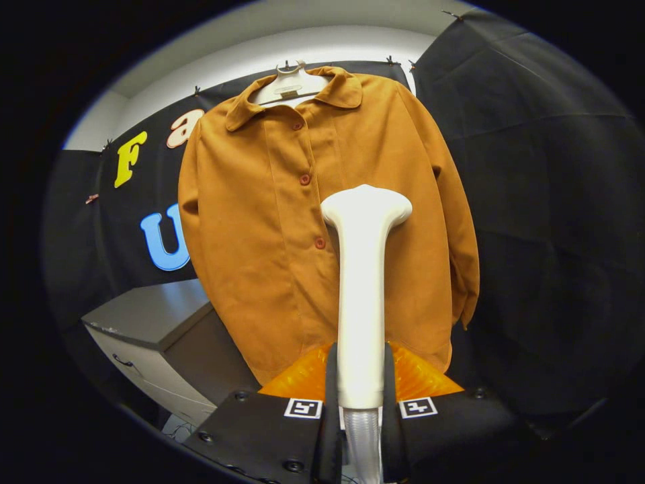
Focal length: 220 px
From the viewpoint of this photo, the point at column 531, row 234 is 401 mm away.
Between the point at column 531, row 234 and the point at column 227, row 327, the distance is 755 mm.
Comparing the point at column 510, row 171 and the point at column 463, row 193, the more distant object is the point at column 510, row 171.
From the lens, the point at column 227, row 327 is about 306 mm away.
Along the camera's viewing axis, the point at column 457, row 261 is 316 mm out.
